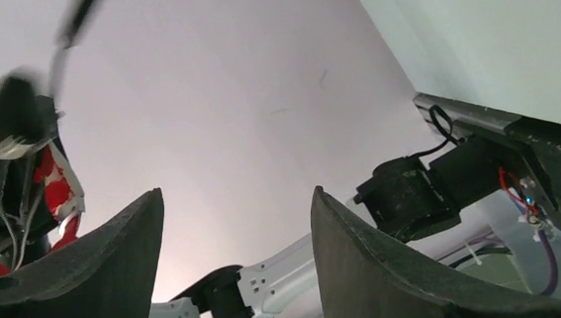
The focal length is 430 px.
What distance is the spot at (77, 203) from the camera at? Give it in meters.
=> 0.291 meters
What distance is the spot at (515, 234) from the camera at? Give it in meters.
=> 0.654 meters
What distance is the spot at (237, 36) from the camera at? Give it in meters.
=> 0.781 meters
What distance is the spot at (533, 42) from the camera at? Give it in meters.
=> 0.281 meters
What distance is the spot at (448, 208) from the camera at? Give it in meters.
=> 0.474 meters
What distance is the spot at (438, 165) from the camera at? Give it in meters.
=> 0.491 meters
